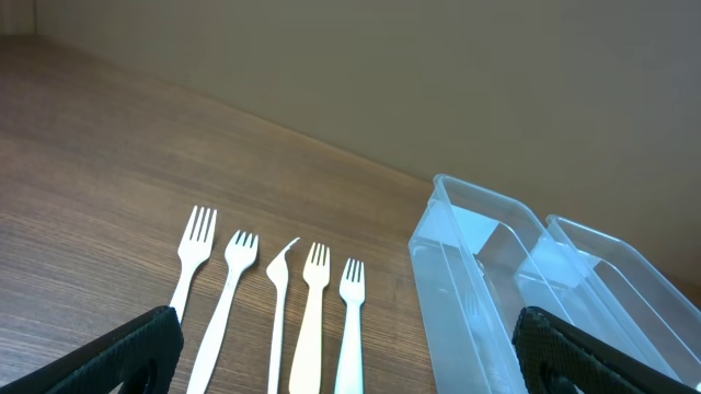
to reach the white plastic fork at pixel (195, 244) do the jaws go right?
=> No
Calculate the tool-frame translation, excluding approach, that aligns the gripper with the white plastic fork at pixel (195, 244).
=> Left: 142 mm / down: 108 mm
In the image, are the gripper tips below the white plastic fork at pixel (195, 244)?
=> Yes
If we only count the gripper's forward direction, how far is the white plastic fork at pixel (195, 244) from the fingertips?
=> Around 200 mm
